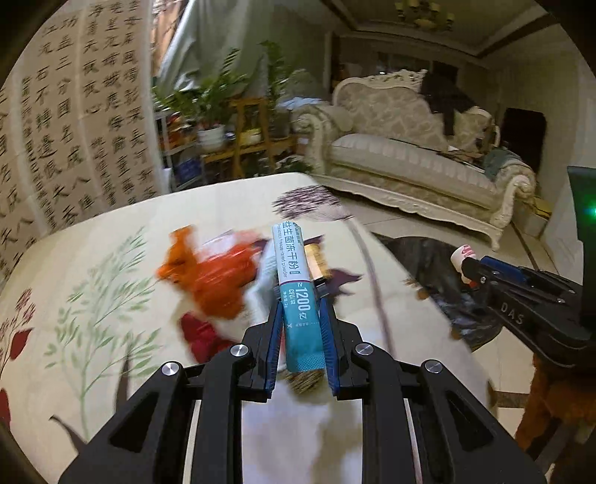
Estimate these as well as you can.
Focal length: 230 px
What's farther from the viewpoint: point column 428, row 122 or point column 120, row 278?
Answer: point column 428, row 122
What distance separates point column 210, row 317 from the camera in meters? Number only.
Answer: 0.19
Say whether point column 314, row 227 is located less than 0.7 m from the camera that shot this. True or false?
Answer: True
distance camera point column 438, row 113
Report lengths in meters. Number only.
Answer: 1.45
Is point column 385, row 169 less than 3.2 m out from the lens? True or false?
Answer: True
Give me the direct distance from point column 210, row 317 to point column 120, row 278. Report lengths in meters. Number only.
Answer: 0.15
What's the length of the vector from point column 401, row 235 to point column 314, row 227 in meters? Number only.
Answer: 1.26
